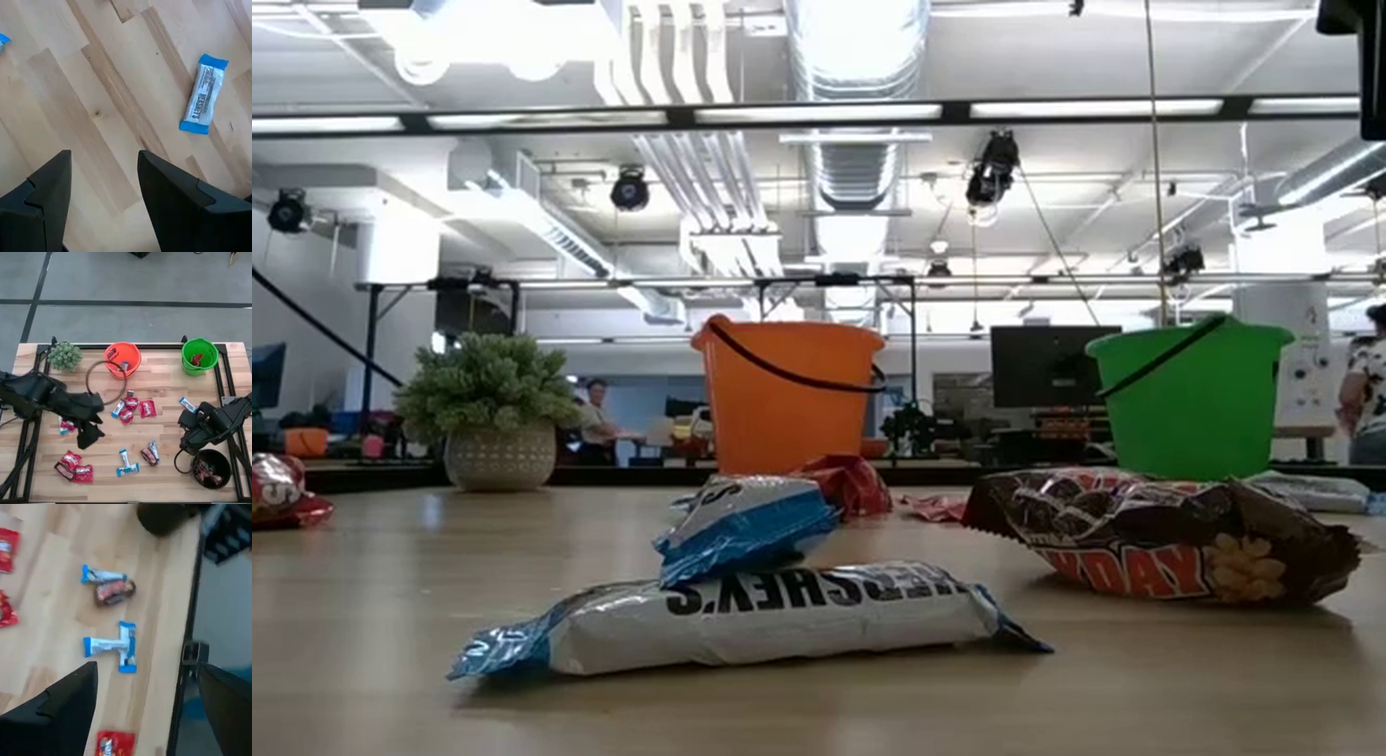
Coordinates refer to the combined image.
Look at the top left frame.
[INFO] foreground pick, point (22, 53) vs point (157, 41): Point (22, 53)
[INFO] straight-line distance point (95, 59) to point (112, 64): 2.1 cm
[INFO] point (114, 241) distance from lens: 29.6 cm
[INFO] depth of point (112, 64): 26.7 cm
